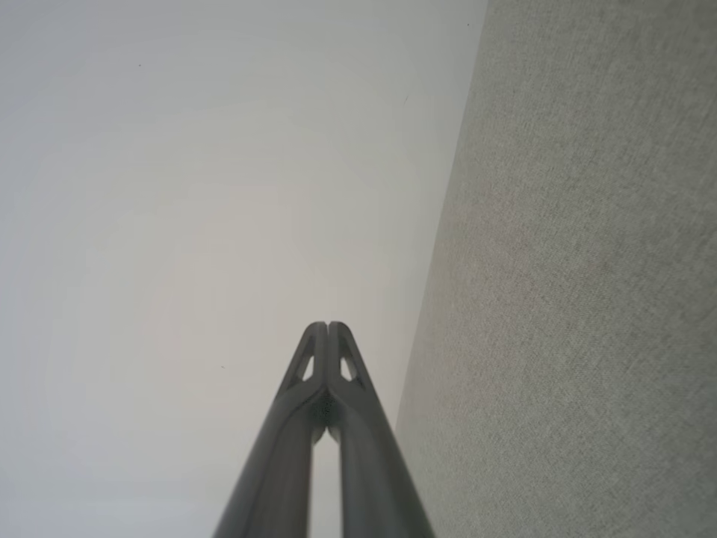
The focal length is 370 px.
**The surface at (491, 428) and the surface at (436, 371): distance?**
About 0.114 m

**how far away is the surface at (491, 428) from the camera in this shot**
About 0.254 m

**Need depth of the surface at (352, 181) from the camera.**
About 0.532 m

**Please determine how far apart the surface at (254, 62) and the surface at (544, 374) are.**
About 0.462 m

